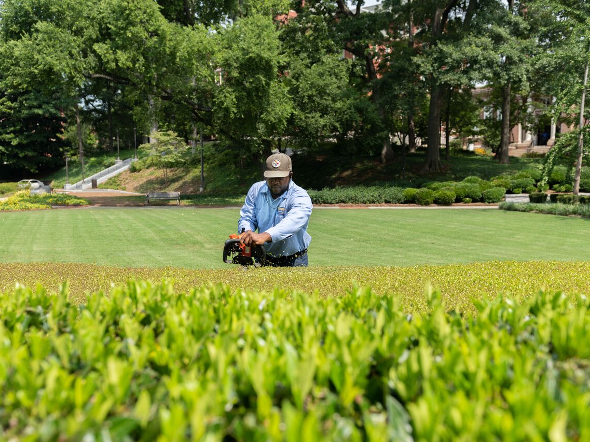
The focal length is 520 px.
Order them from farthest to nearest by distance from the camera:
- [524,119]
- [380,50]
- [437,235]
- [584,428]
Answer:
[524,119], [380,50], [437,235], [584,428]

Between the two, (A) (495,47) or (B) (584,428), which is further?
(A) (495,47)

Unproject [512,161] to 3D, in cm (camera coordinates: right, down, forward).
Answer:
(1634, -447, 3893)

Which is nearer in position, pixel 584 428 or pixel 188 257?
pixel 584 428

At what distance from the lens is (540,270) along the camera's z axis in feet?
22.3

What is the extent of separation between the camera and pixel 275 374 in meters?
1.84

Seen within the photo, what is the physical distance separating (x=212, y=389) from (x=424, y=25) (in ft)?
119

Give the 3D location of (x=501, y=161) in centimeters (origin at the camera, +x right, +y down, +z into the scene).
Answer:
(1476, -426, 3710)

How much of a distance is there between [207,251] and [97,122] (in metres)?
52.9

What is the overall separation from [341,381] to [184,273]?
5110 millimetres

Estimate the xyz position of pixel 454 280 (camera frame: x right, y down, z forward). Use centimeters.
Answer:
(182, 68, 593)

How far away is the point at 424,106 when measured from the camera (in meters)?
39.7

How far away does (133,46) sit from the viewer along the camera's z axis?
2500 cm

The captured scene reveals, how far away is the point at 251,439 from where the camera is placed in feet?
5.17

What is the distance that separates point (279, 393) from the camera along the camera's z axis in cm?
187

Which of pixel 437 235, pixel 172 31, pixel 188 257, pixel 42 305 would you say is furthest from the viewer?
pixel 172 31

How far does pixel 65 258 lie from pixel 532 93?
133ft

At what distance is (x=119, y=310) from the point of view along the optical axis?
9.28 ft

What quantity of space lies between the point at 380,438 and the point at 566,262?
7812 millimetres

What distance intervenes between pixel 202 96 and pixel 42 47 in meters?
8.23

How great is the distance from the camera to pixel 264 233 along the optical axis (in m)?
5.43

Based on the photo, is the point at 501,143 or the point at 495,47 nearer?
the point at 495,47

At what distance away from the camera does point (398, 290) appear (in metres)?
5.20
